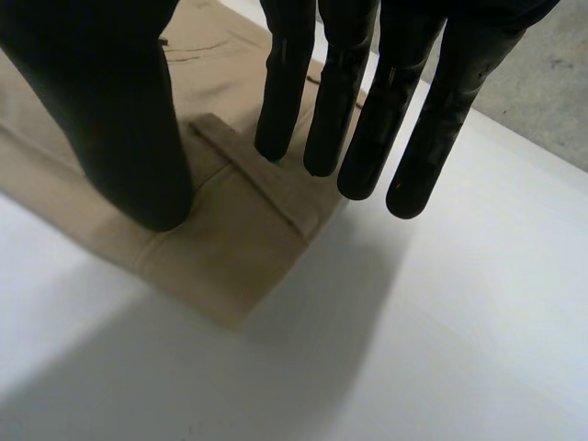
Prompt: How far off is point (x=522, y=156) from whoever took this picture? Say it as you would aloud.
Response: Four hundred fifty-eight millimetres.

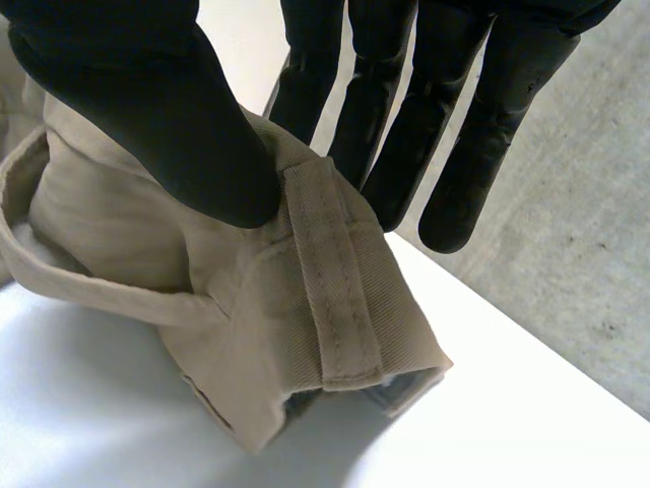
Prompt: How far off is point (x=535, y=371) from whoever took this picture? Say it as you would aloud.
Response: Five hundred eleven millimetres.

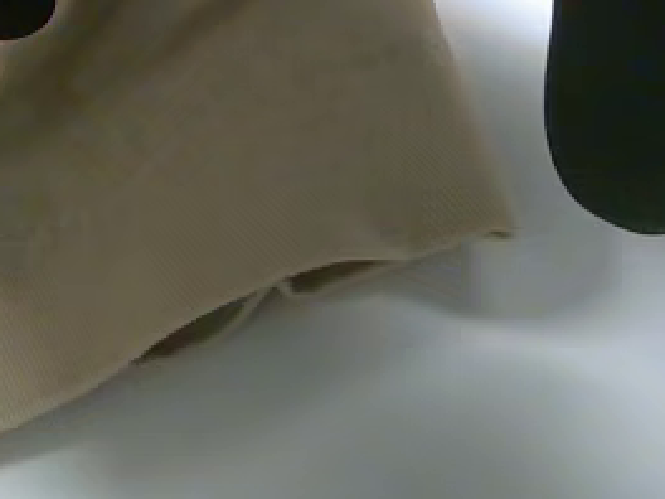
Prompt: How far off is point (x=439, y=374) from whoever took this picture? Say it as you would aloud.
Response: One hundred thirty-two millimetres.

